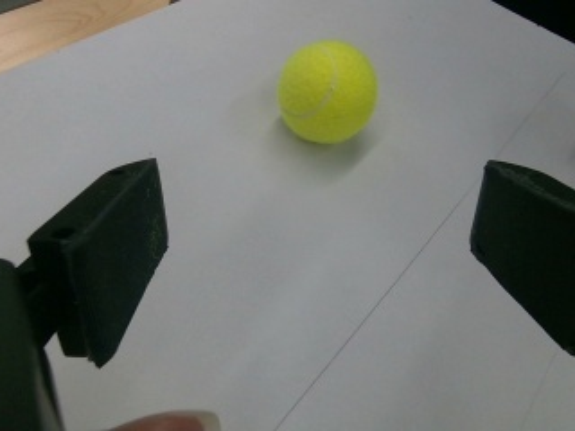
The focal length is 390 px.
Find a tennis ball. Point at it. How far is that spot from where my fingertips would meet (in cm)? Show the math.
Where the fingertips would meet: pixel (311, 198), depth ≈ 10.8 cm
Tennis ball: pixel (327, 81), depth ≈ 23.1 cm
Forward = object depth - fingertip depth = 23.1 - 10.8 = 12.3 cm
Right of the fingertips ≈ 1.5 cm
Down from the fingertips ≈ -7.5 cm
Straight-line distance = √(forward² + right² + down²) = √(12.3² + 1.5² + (-7.5)²) = 14.5 cm
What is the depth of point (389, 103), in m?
0.315
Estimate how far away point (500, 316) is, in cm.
22.8
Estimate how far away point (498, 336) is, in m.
0.221
